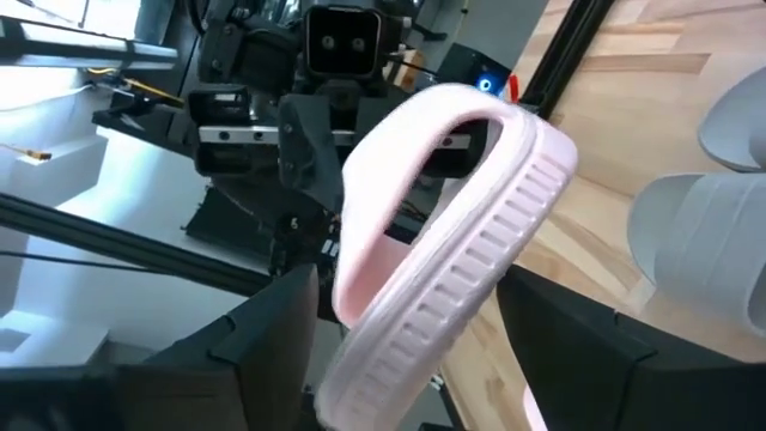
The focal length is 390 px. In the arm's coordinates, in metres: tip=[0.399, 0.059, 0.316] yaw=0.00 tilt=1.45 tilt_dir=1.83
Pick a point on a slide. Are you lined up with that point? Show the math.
Slide: pixel (443, 241)
Where the gripper would land if it went straight down: right of the image
Offset right in the image ≈ 0.019 m (as if seen from straight overhead; perspective puts the point's pixel left of the landing spot)
Offset up in the image ≈ -0.005 m
Image right, in the arm's axes = (cos(yaw), sin(yaw)) = (cos(0.00), sin(0.00)) = (1.000, 0.000)
Image up, in the arm's axes = (-sin(yaw), cos(yaw)) = (0.000, 1.000)
Move = offset right × image right + offset up × image up = 0.019 × (1.000, 0.000) + (-0.005) × (0.000, 1.000) = (0.019, -0.005) m
New position = tip + move = (0.399, 0.059) + (0.019, -0.005) = (0.418, 0.054) m
Length of the move = √(0.019² + (-0.005)²) = 0.01965 m
Lined up (within 0.02 m)? 0.01965 < 0.02, so yes
